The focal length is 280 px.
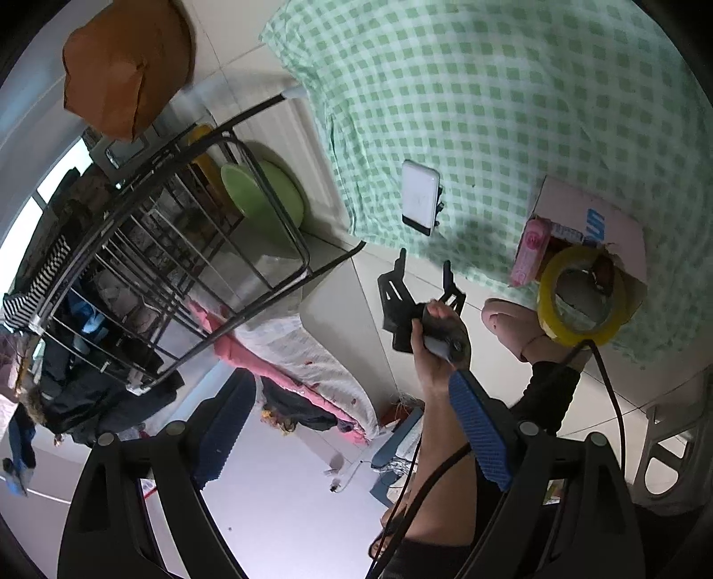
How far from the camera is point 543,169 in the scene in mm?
237

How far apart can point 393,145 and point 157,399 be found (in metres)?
1.057

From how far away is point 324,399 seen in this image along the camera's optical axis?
1091 mm

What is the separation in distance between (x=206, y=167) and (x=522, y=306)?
1.059m

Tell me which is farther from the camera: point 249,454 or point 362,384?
point 249,454

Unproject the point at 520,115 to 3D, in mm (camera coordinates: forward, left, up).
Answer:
(206, -187, 203)

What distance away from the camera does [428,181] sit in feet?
1.258

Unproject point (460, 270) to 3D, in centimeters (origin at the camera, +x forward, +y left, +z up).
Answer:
(50.3, -21.4, 5.8)

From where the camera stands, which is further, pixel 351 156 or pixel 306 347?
pixel 306 347

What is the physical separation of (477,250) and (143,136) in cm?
162.9

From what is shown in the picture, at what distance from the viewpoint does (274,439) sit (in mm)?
2309

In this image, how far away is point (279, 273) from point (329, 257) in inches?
7.64

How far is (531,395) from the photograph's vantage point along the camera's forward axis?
1.200 ft

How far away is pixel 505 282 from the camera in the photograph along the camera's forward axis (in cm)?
43.6

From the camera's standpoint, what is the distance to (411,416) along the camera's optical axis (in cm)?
168.8

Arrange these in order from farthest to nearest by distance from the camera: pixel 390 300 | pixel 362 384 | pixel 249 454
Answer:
pixel 249 454
pixel 362 384
pixel 390 300

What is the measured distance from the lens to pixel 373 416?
166.1 centimetres

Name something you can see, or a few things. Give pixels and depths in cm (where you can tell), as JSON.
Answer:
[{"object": "green checked cloth", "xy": [513, 89]}, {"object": "green plate", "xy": [263, 196]}, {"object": "black wire rack", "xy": [178, 250]}, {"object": "pink pack", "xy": [530, 250], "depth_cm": 23.1}, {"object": "brown paper bag", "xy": [125, 67]}, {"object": "open cardboard box", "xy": [593, 223]}]
